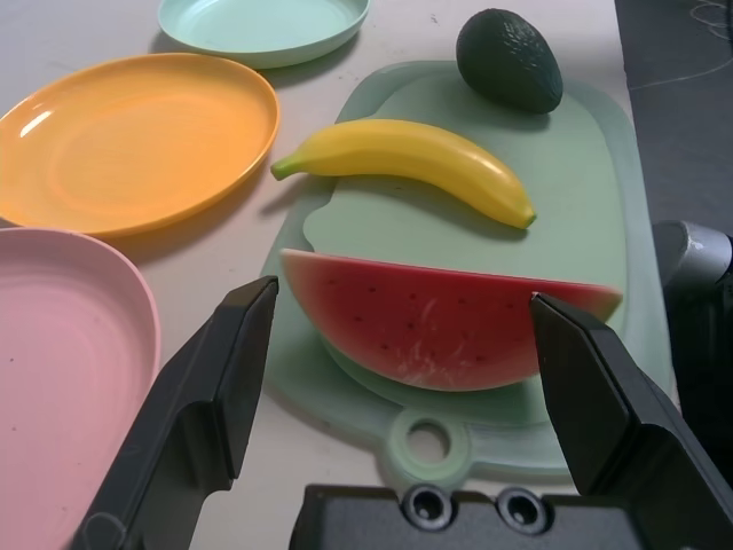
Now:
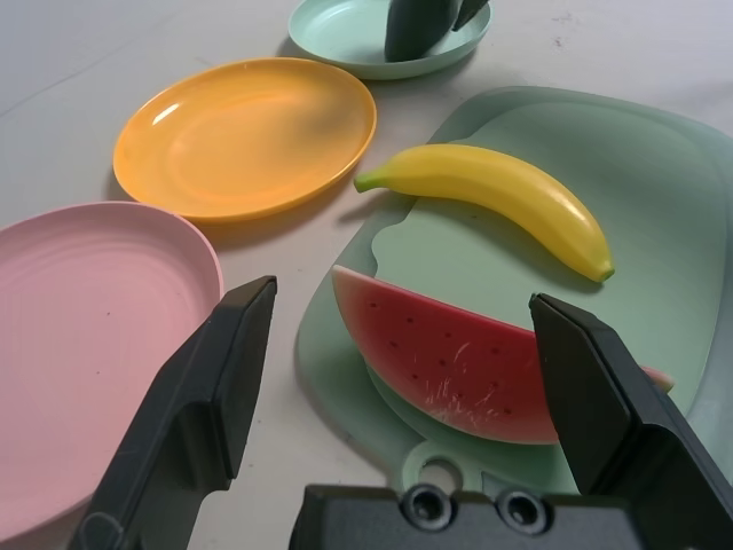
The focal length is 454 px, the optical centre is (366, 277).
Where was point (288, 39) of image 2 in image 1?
[161, 34]
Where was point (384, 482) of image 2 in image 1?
[371, 460]
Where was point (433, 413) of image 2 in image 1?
[407, 379]
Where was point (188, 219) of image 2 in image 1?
[92, 236]
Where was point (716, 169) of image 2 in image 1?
[595, 116]
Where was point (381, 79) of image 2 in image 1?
[272, 67]
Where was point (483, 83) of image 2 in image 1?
[375, 61]
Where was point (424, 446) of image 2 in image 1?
[404, 415]
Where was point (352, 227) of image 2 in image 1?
[277, 217]
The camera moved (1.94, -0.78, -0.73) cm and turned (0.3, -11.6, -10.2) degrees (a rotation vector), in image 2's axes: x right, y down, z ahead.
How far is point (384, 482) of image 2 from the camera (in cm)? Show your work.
Same point in image 1: (371, 460)
Lens distortion: small
Without the rotation = (371, 460) rotated by (-0.3, 11.6, 10.2) degrees = (430, 472)
Shift in x = 430 - 384 = 46 px
Pixels from centre = 430 - 366 = 64 px
Depth = (focal length * move right - pixels from centre * move ahead) / shift = (454 * 1.94 - 64 * (-0.73)) / 46 = (880.76 - (-46.72)) / 46 = 927.48 / 46 = 20.2 cm
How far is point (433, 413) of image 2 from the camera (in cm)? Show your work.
Same point in image 1: (407, 379)
Lens distortion: small
Without the rotation = (407, 379) rotated by (-0.3, 11.6, 10.2) degrees = (482, 399)
Shift in x = 482 - 433 = 49 px
Pixels from centre = 482 - 366 = 116 px
Depth = (focal length * move right - pixels from centre * move ahead) / shift = (454 * 1.94 - 116 * (-0.73)) / 49 = (880.76 - (-84.68)) / 49 = 965.44 / 49 = 19.7 cm
